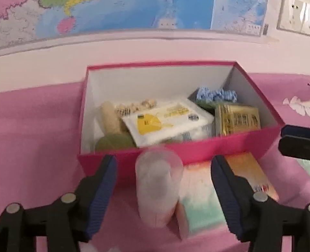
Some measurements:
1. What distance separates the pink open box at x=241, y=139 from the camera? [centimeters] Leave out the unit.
23.8
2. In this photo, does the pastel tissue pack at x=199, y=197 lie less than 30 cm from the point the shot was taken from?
yes
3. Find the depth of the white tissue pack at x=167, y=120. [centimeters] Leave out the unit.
29.7
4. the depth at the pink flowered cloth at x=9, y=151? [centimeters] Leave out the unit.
30.3
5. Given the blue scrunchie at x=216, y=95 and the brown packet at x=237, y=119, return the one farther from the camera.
blue scrunchie
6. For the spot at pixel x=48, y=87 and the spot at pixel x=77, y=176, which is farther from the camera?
spot at pixel x=48, y=87
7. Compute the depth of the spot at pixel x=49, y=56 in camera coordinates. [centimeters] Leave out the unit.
32.9
